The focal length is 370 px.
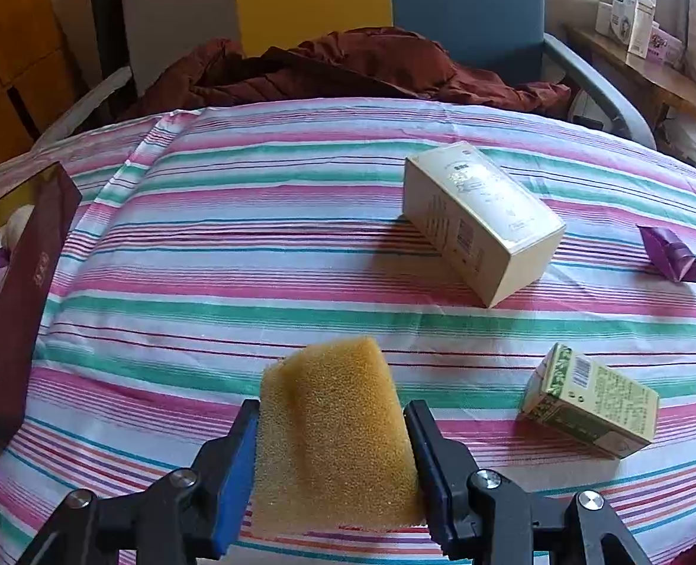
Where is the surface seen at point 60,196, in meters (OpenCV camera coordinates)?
(-0.286, -0.094, 0.275)

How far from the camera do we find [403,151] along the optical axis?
0.31 metres

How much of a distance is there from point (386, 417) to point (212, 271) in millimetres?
181

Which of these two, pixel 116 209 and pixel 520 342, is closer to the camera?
pixel 520 342

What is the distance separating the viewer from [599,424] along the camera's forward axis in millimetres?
131

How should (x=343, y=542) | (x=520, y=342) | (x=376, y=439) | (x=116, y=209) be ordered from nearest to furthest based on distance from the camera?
(x=376, y=439), (x=343, y=542), (x=520, y=342), (x=116, y=209)

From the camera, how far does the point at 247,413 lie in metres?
0.10

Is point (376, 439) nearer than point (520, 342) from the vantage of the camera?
Yes

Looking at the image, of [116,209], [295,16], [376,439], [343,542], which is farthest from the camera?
[295,16]

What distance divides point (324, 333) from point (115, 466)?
0.14 metres

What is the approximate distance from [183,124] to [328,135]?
211mm

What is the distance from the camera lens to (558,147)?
319mm

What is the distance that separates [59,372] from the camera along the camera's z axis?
18.7 centimetres

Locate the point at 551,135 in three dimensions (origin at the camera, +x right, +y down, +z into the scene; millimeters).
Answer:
(224, -166, 333)

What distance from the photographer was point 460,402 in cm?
17.3

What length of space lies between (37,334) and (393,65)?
51.5 centimetres

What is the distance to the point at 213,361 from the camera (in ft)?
0.63

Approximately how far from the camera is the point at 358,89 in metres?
0.43

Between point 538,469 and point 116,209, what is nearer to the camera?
point 538,469

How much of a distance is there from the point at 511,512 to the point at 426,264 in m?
0.18

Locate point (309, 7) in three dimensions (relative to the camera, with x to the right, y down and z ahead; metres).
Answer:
(-0.082, -0.668, 0.690)

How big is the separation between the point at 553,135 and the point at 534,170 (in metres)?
0.09

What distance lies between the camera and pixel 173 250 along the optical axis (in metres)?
0.25
